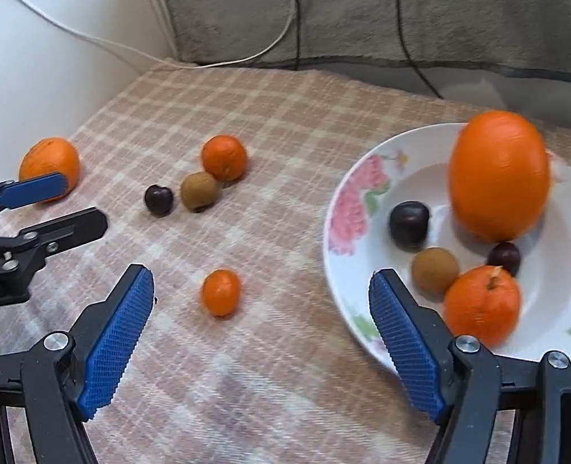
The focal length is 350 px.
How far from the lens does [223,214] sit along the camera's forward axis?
25.4 cm

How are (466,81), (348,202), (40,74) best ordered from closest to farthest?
(348,202) → (466,81) → (40,74)

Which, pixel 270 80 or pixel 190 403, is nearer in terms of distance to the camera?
pixel 190 403

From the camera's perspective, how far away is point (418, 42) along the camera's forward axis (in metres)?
0.274

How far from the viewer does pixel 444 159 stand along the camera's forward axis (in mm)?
216

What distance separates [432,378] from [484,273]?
0.101m

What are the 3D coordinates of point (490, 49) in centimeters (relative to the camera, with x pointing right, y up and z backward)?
(18.8, 15.3, -24.1)

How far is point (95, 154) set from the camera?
0.342 metres

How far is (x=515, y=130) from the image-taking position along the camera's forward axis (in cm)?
15.2

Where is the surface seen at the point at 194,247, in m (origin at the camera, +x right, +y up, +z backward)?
(-0.064, -0.011, -0.242)

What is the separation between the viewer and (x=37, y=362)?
0.061 m

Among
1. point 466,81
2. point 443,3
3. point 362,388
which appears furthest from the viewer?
point 466,81

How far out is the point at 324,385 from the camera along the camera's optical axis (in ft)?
0.552

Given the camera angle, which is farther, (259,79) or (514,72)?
(259,79)

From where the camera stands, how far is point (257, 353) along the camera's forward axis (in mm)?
185

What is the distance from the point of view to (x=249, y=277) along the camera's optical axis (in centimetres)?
21.9

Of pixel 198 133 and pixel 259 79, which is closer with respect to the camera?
pixel 198 133

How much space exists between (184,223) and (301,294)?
0.110m

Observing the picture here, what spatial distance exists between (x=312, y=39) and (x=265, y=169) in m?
0.172

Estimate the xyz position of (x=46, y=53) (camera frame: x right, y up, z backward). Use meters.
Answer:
(-0.287, 0.206, -0.306)

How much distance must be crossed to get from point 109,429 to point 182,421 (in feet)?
0.161

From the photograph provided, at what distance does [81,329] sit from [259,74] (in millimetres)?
350

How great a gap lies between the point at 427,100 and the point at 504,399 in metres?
0.289
